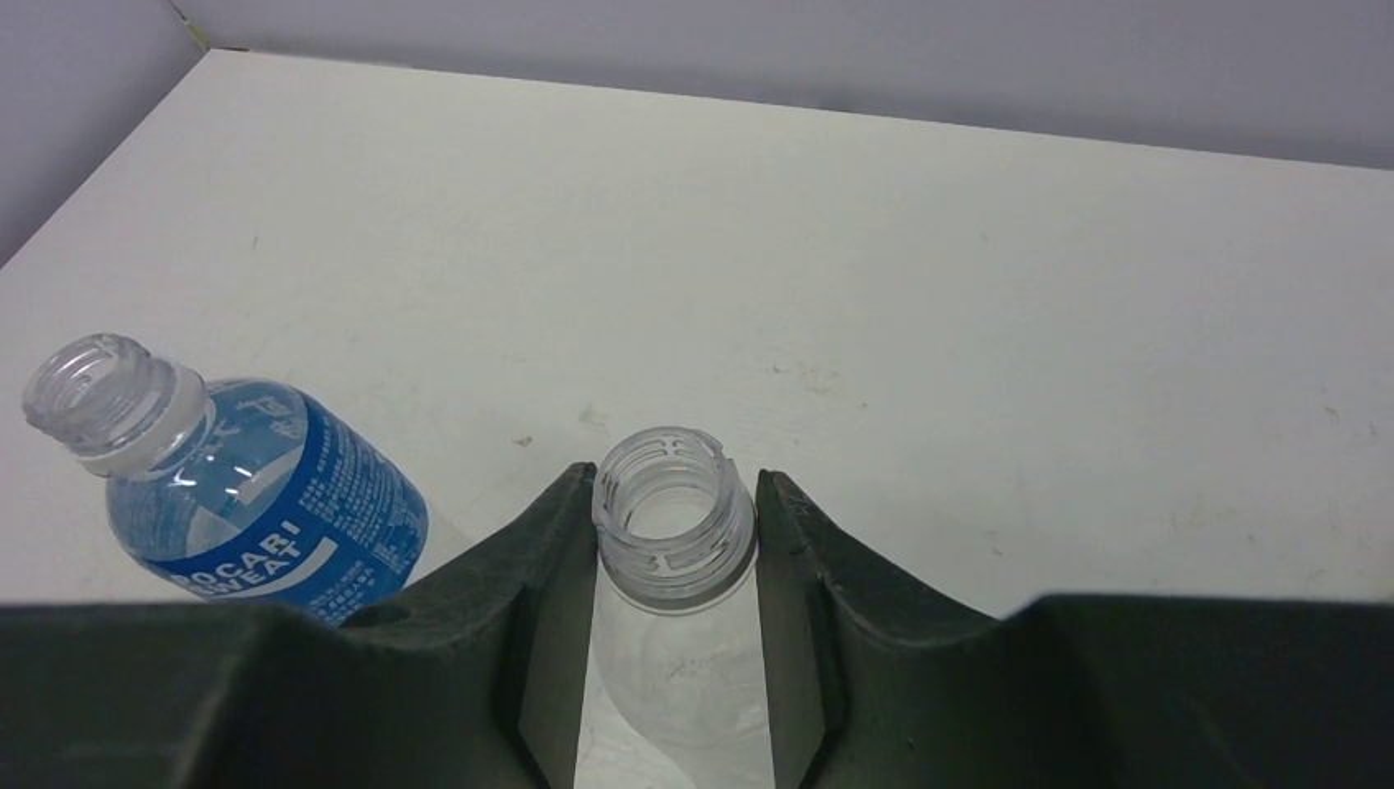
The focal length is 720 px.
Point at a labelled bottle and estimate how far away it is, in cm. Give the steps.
Pixel: (263, 510)
Opposite edges: (186, 587), (287, 385)
Span in the image = sqrt((287 - 186)^2 + (587 - 385)^2) = 226 px
True span: about 5.9 cm
Depth = focal length * true span / span in the image = 720 * 5.9 / 226 = 18.8 cm
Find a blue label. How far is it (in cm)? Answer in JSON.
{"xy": [321, 558], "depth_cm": 20.4}
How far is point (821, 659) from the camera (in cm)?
7.4
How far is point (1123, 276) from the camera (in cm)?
38.0
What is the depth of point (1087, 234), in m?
0.397
